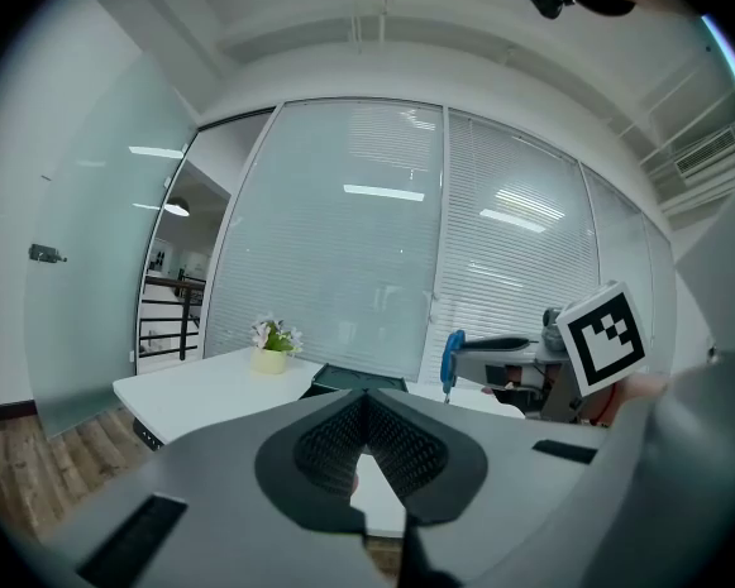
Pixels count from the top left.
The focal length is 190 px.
**Question:** Which is further off, pixel (x=416, y=336) or pixel (x=249, y=385)?
Options: pixel (x=416, y=336) | pixel (x=249, y=385)
**Answer:** pixel (x=416, y=336)

**Question:** what is distance between pixel (x=510, y=234) and pixel (x=352, y=228)
Options: 81 centimetres | 40 centimetres
**Answer:** 81 centimetres

**Question:** How far back from the lens is pixel (x=419, y=355)?
Options: 50 centimetres | 79 centimetres | 31 centimetres | 126 centimetres
**Answer:** 79 centimetres

**Question:** Range to pixel (x=425, y=371)?
Options: 163 centimetres | 78 centimetres
**Answer:** 78 centimetres

**Question:** In this picture, how far from the camera is pixel (x=510, y=234)?
Options: 40 centimetres | 82 centimetres
**Answer:** 82 centimetres

